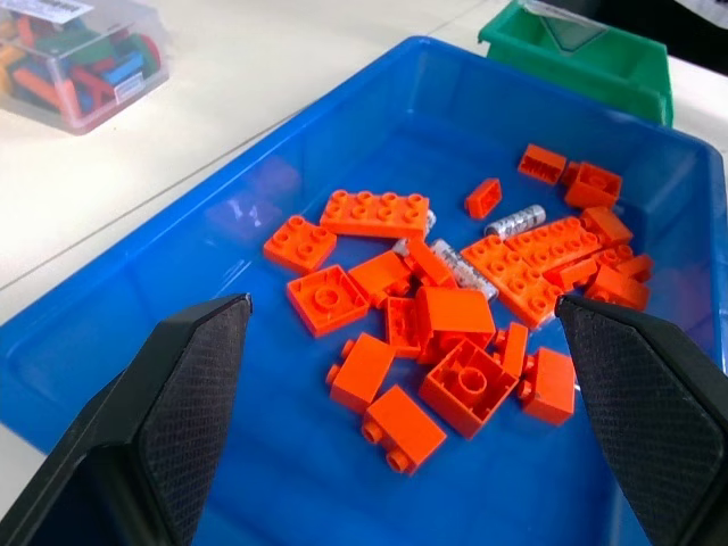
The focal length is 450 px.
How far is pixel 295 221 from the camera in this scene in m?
0.260

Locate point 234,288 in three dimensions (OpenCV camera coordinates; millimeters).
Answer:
(-66, 7, 235)

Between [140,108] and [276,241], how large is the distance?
193mm

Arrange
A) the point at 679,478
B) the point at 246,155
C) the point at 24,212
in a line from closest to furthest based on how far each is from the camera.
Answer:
the point at 679,478 < the point at 246,155 < the point at 24,212

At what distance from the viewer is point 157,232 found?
0.583 feet

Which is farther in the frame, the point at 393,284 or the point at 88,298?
the point at 393,284

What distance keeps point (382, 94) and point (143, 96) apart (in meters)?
0.190

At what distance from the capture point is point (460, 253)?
0.268 m

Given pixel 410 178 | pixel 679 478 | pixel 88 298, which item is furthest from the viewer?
pixel 410 178

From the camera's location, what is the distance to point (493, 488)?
7.36 inches

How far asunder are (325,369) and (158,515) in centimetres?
15.0

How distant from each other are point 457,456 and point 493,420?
2.6 centimetres

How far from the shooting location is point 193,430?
7.1 cm

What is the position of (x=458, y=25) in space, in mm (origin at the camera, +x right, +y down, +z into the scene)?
(121, -313, 554)

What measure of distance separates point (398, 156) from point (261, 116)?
0.114 m

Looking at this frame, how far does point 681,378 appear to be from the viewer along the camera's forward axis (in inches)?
2.54

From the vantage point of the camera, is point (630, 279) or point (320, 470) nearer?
point (320, 470)

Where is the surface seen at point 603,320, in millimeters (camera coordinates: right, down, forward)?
(46, 9, 85)

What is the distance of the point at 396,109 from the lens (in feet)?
1.169

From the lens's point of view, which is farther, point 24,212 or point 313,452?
point 24,212

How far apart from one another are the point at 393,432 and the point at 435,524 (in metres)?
0.039

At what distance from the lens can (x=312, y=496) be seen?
6.91 inches

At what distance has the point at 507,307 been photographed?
25.1 cm
